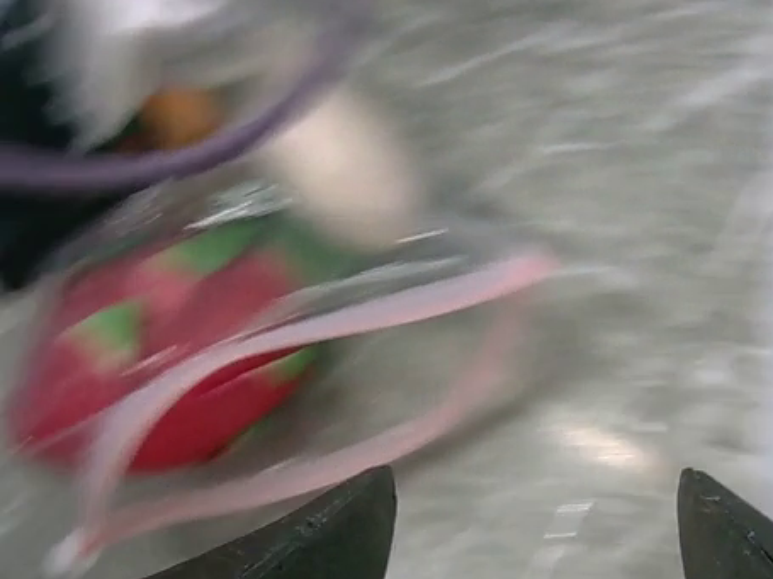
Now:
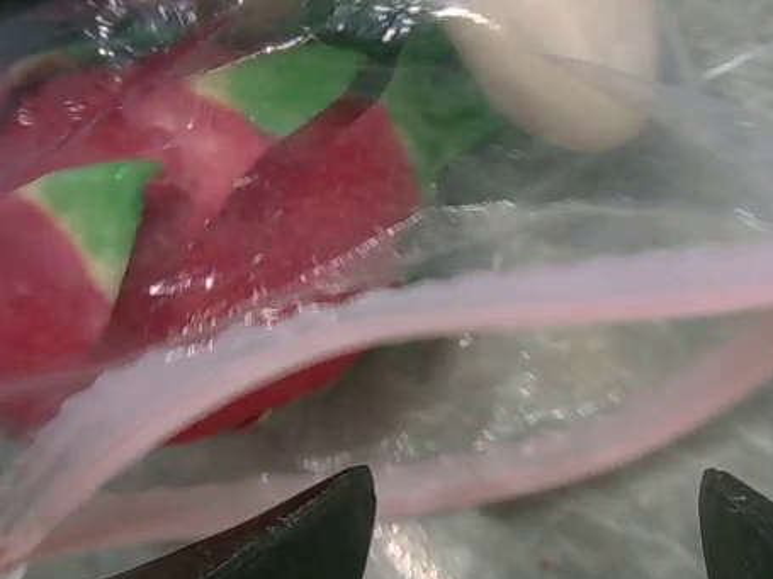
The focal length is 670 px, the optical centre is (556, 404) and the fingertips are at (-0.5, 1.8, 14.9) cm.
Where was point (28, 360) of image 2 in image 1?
[76, 411]
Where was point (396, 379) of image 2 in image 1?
[311, 413]
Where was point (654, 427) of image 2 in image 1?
[454, 407]
